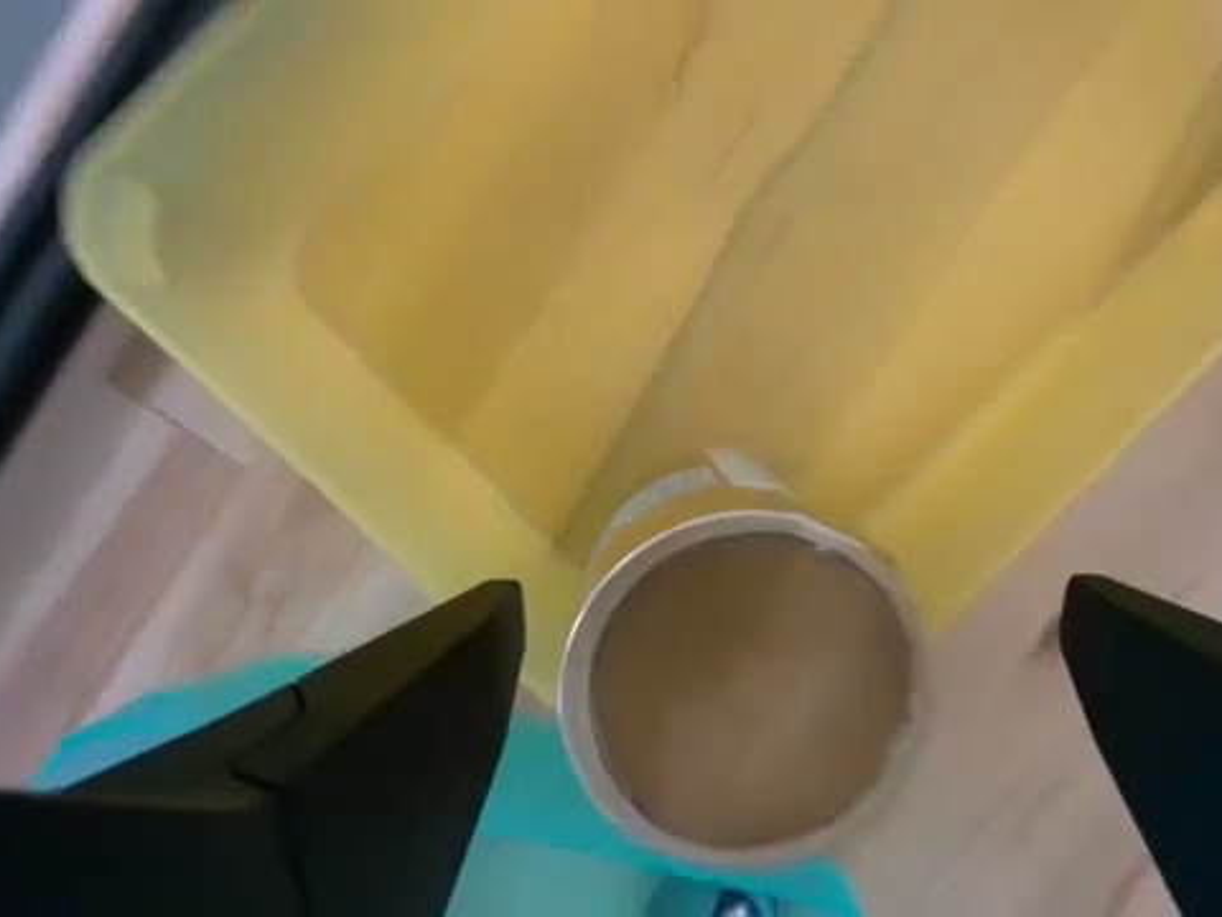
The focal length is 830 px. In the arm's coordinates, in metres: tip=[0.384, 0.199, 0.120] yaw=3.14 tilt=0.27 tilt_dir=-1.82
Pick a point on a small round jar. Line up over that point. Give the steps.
Small round jar: at (744, 686)
Going straight down, the gripper lands at: (779, 582)
Gap right in the picture: about -0.005 m
Gap up in the picture: about -0.017 m
Picture right, in the arm's axes = (cos(yaw), sin(yaw)) = (cos(3.14), sin(3.14)) = (-1.000, 0.002)
Picture up, in the arm's axes = (-sin(yaw), cos(yaw)) = (-0.002, -1.000)
Move = gap right * picture right + gap up * picture up = -0.005 * (-1.000, 0.002) + (-0.017) * (-0.002, -1.000) = (0.005, 0.017) m
Target = tip + move = (0.384, 0.199) + (0.005, 0.017) = (0.389, 0.216) m
Distance to move = sqrt(0.005^2 + 0.017^2) = 0.018 m
Lined up to begin with (within 0.02 m)? 0.018 < 0.02, so yes
